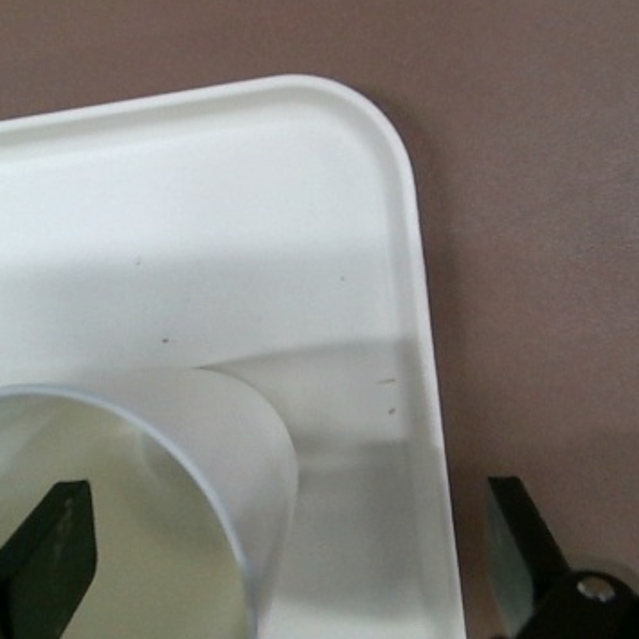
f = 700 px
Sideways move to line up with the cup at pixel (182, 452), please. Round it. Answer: left by 2 centimetres
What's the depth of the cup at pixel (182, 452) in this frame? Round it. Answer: roughly 13 centimetres
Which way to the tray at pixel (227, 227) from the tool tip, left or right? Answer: left
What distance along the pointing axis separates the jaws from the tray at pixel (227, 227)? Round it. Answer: roughly 4 centimetres
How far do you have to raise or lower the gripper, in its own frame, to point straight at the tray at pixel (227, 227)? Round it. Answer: up by 6 centimetres
